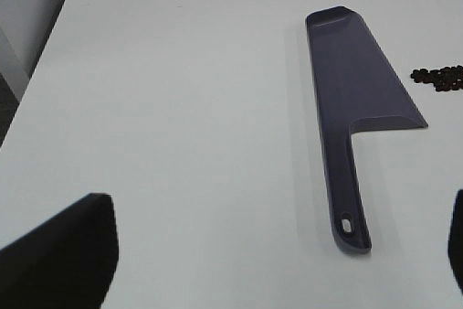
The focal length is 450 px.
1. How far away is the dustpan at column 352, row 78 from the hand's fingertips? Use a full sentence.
Measured at the fingertips, my distance to the dustpan at column 352, row 78 is 42.9 centimeters.
